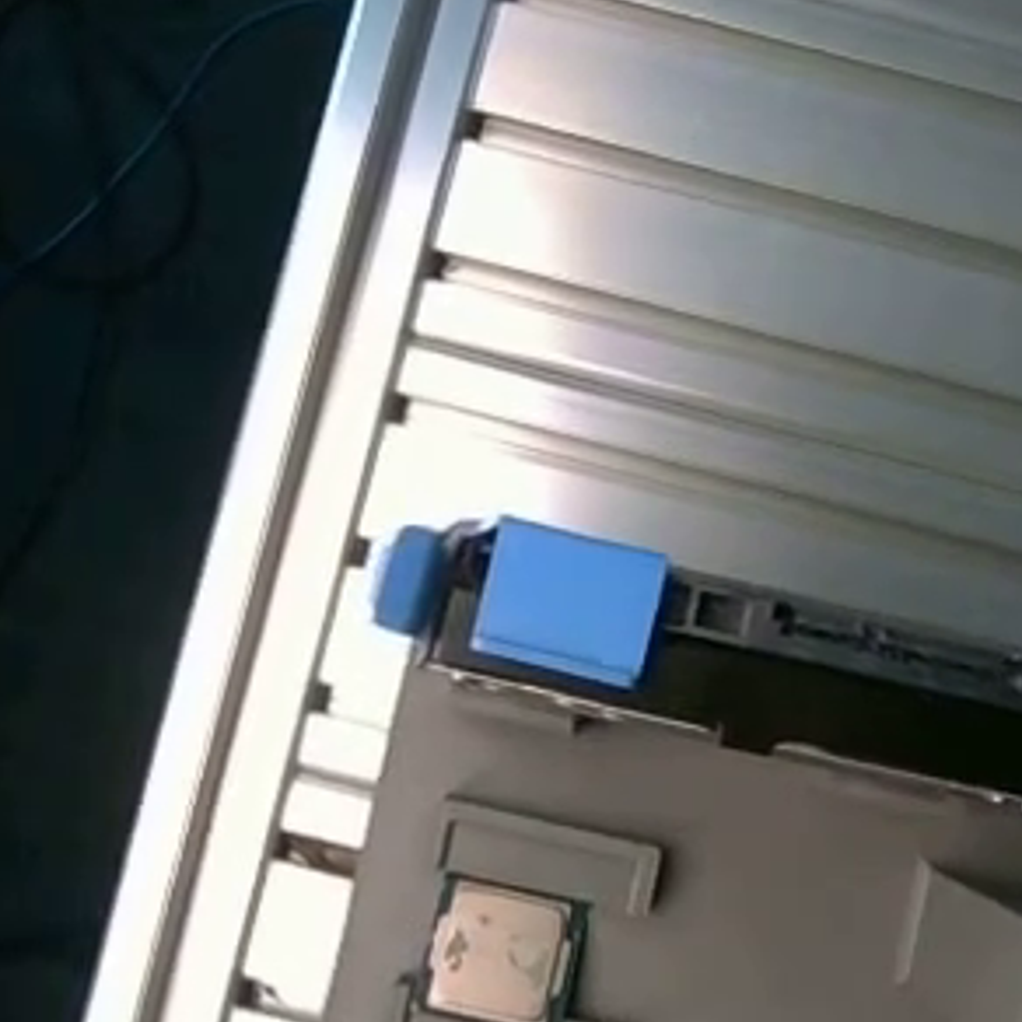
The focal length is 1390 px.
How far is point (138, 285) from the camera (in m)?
1.193
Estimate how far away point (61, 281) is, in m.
1.190
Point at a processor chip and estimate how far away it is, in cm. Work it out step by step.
Location: (498, 967)
Edge pixels: (431, 940), (568, 971)
Size in pixels = sqrt((568 - 431)**2 + (971 - 940)**2) = 140 px
True size ~ 3.5 cm
Depth = focal length * true size / size in pixels = 1390 * 3.5 / 140 = 34.8 cm
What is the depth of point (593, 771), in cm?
35.7
